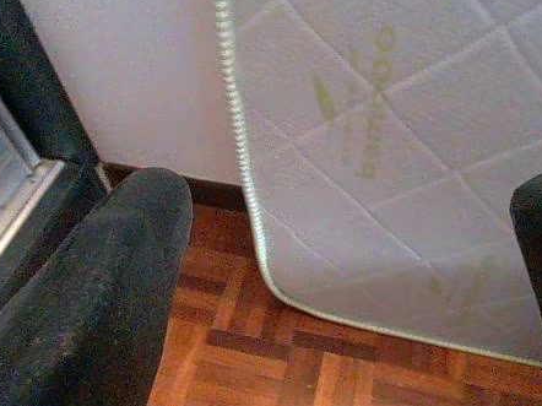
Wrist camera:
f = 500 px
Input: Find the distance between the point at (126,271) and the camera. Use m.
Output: 0.072 m
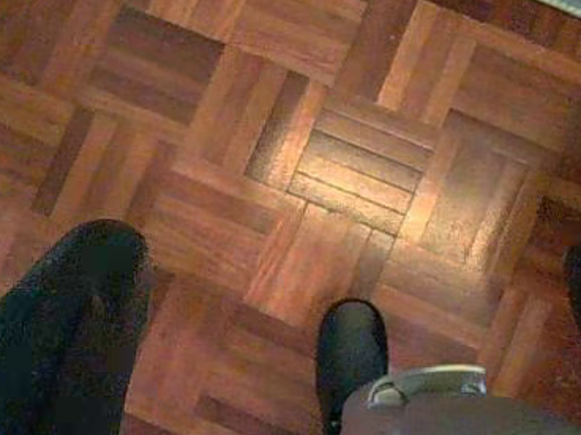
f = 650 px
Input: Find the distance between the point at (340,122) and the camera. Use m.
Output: 0.634 m
